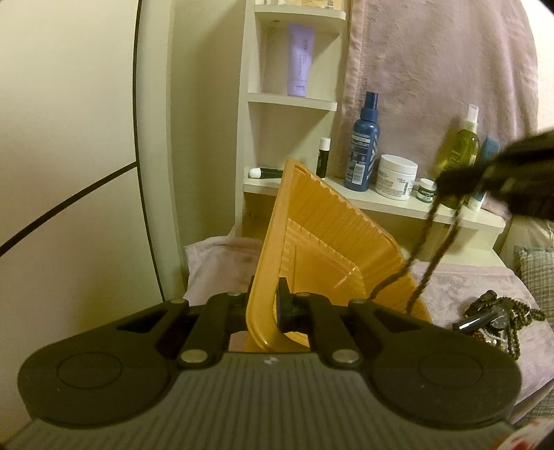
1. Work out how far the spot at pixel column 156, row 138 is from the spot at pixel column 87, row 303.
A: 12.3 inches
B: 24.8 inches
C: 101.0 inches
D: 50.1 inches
A
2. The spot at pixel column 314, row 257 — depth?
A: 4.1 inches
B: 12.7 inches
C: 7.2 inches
B
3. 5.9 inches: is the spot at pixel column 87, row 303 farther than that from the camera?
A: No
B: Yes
B
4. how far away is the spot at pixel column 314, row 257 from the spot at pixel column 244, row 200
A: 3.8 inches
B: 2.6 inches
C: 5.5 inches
C
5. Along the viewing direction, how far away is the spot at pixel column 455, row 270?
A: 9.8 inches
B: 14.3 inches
B
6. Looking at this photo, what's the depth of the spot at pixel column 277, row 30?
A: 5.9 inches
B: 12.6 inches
B
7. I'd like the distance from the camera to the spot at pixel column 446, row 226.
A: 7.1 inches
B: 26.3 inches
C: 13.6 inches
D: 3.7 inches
C
